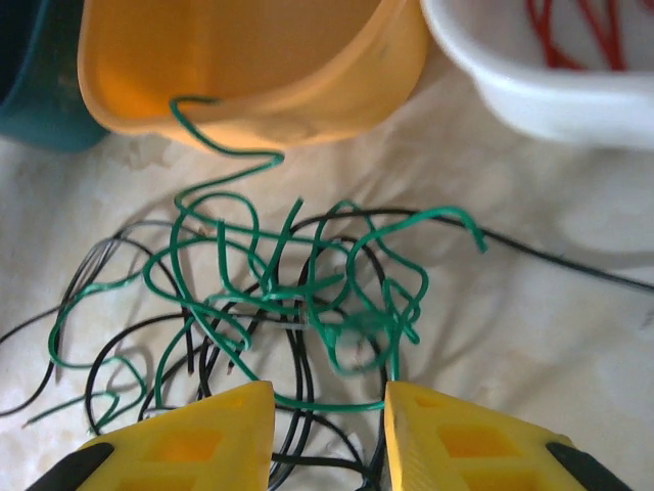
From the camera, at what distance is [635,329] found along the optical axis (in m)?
0.137

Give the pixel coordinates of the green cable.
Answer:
[266, 297]

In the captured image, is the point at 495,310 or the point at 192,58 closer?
the point at 495,310

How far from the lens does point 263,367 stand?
7.81 inches

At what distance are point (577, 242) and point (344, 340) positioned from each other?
10.1 centimetres

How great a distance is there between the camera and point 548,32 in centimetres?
15.6

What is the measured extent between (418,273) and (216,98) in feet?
0.509

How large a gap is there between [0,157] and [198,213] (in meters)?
0.239

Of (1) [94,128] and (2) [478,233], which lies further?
(1) [94,128]

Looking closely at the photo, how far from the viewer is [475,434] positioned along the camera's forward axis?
72 mm

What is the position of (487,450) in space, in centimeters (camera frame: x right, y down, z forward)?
(2.9, 3.6, 7.1)

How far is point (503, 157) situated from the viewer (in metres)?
0.164

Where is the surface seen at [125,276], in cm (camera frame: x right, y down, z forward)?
(-12.7, 1.7, 25.1)

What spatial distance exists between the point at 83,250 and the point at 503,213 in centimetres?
26.3

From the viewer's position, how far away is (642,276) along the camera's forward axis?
0.453 feet

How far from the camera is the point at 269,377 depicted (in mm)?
196

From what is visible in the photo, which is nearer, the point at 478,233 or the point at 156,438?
the point at 156,438

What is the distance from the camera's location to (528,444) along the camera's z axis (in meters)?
0.064
